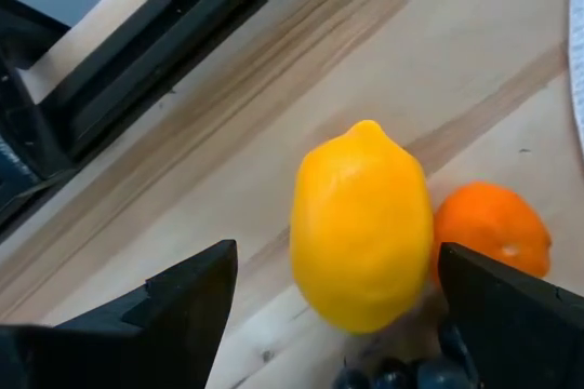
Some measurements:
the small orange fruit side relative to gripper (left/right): right
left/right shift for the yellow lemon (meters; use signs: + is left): -0.004
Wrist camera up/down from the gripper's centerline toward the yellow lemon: up
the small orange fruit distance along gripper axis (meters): 0.009
